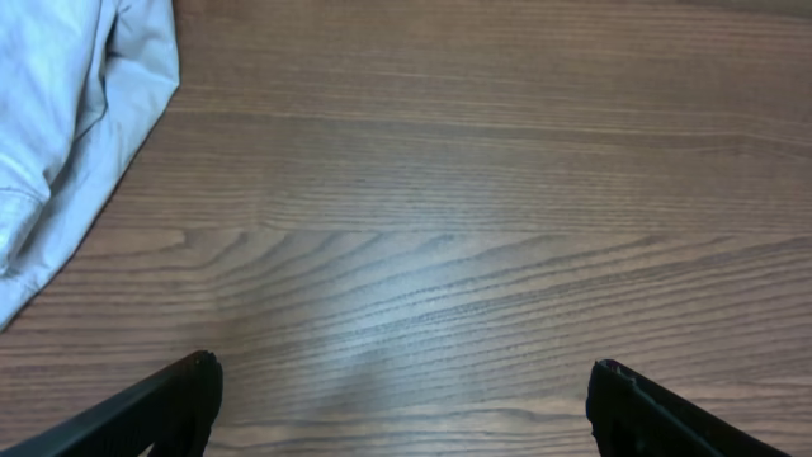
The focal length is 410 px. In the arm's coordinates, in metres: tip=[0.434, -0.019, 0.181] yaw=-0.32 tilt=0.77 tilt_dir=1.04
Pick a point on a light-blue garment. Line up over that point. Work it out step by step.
Light-blue garment: at (89, 50)
Spot straight below the gripper: (348, 360)
Gap right in the picture ~ -0.171 m
Gap up in the picture ~ 0.180 m
Picture right, in the arm's axes = (cos(yaw), sin(yaw)) = (cos(-0.32), sin(-0.32)) = (0.949, -0.315)
Picture up, in the arm's axes = (-sin(yaw), cos(yaw)) = (0.315, 0.949)
Move = gap right * picture right + gap up * picture up = -0.171 * (0.949, -0.315) + 0.180 * (0.315, 0.949) = (-0.106, 0.225) m
Target = tip + move = (0.434, -0.019) + (-0.106, 0.225) = (0.328, 0.206) m
Distance to move = sqrt((-0.106)**2 + 0.225**2) = 0.249 m
Already lined up (within 0.02 m)? 0.249 >= 0.02, so no
